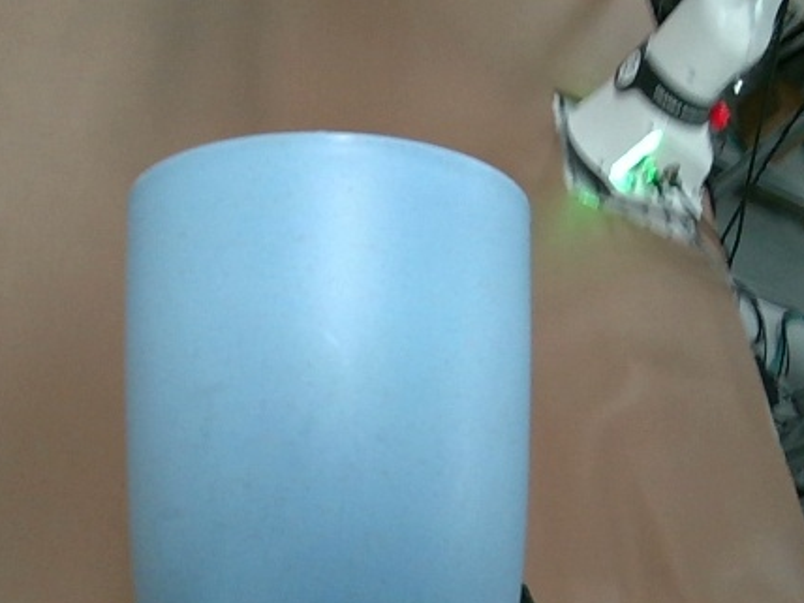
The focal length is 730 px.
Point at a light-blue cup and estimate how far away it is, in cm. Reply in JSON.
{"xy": [331, 282], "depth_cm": 10.0}
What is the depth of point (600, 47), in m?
1.206
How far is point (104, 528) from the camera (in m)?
0.474
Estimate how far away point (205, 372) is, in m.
0.103
